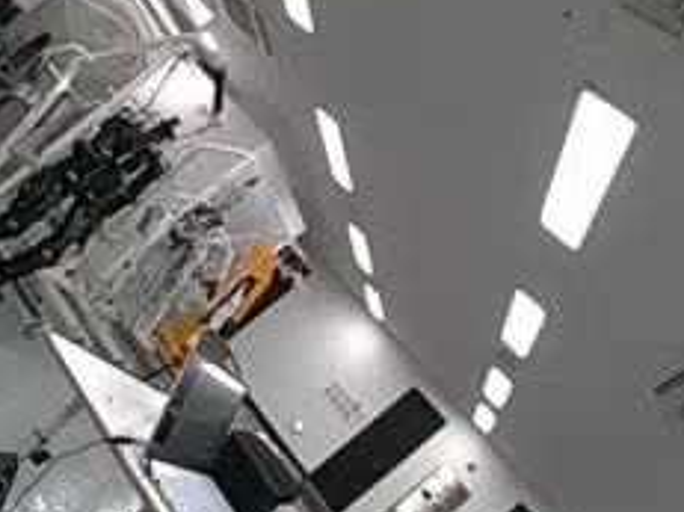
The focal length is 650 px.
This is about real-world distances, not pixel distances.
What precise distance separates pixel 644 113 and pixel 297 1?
2.74 m

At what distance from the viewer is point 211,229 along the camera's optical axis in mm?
4670

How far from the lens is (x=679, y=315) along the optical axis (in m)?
3.58

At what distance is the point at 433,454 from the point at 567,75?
21.138 feet

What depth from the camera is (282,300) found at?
8.46 metres

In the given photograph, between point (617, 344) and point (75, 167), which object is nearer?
point (75, 167)

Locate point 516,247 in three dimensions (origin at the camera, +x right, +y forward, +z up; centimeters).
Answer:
(116.8, 459.0, 5.9)

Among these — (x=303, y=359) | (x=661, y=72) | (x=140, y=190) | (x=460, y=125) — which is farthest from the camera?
(x=303, y=359)

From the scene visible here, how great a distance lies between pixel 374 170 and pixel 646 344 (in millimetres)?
2592

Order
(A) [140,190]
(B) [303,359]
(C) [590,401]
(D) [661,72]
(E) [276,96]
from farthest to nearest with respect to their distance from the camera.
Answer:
1. (B) [303,359]
2. (E) [276,96]
3. (C) [590,401]
4. (A) [140,190]
5. (D) [661,72]

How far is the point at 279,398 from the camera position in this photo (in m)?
8.16

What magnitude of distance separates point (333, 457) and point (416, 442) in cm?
110.0

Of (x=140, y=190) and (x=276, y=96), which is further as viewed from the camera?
(x=276, y=96)

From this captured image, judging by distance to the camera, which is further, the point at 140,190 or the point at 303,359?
the point at 303,359

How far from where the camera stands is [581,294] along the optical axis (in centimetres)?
430.6

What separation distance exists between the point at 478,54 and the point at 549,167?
711 mm

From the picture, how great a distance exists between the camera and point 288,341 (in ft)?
27.37

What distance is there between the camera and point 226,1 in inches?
232.38

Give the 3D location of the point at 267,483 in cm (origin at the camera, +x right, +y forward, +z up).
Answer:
(-16.5, 140.1, -50.4)

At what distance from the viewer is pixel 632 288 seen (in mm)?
3763

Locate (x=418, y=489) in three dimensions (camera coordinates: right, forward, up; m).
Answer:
(0.949, 8.314, -2.977)

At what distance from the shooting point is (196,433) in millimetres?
1301

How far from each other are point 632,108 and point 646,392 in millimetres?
2398
